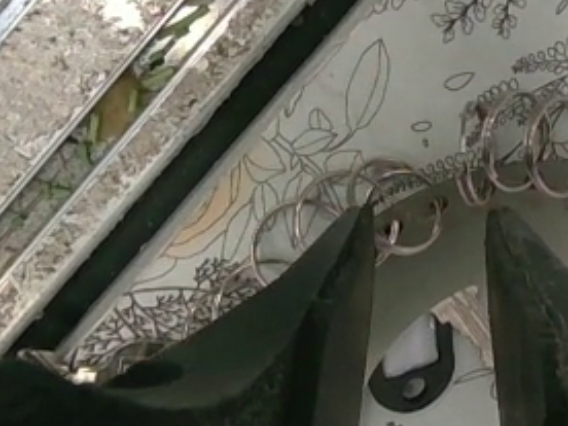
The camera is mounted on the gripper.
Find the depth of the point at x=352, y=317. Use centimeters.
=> 11.2 cm, roughly.
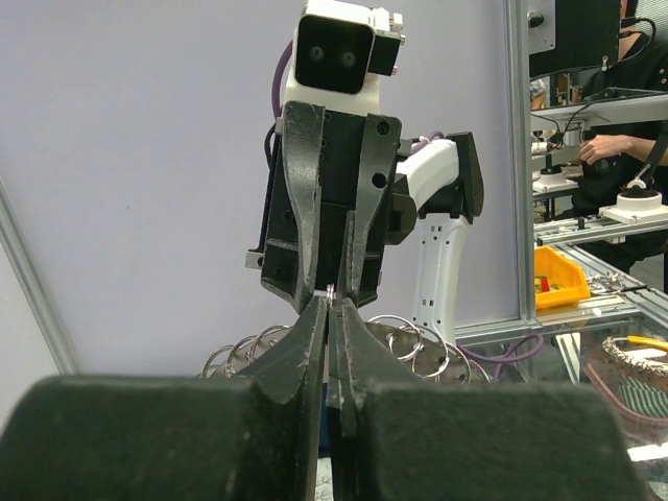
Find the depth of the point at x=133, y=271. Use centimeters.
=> 85.6 cm, roughly.
